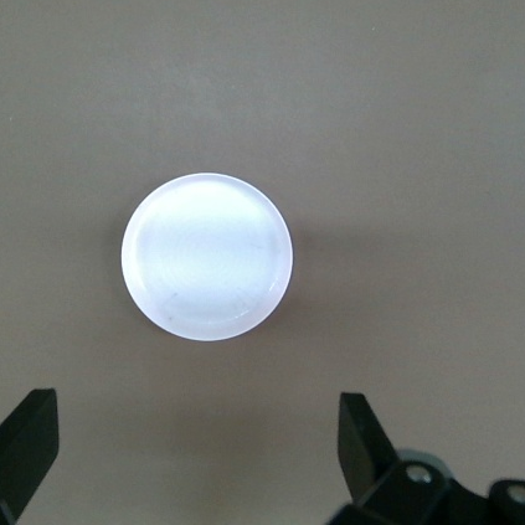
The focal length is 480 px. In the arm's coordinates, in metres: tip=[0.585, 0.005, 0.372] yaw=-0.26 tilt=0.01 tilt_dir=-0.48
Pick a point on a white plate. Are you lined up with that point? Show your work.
White plate: at (207, 255)
Going straight down, the gripper lands at: (217, 243)
Error right in the image: about -0.011 m
Error up in the image: about -0.013 m
Image right, in the arm's axes = (cos(yaw), sin(yaw)) = (cos(-0.26), sin(-0.26)) = (0.966, -0.257)
Image up, in the arm's axes = (-sin(yaw), cos(yaw)) = (0.257, 0.966)
Move = error right * image right + error up * image up = -0.011 * (0.966, -0.257) + (-0.013) * (0.257, 0.966) = (-0.014, -0.010) m
Goal = tip + move = (0.585, 0.005) + (-0.014, -0.010) = (0.571, -0.005) m
Distance to move = sqrt((-0.014)^2 + (-0.010)^2) = 0.017 m
Lined up (within 0.02 m)? 0.017 < 0.02, so yes
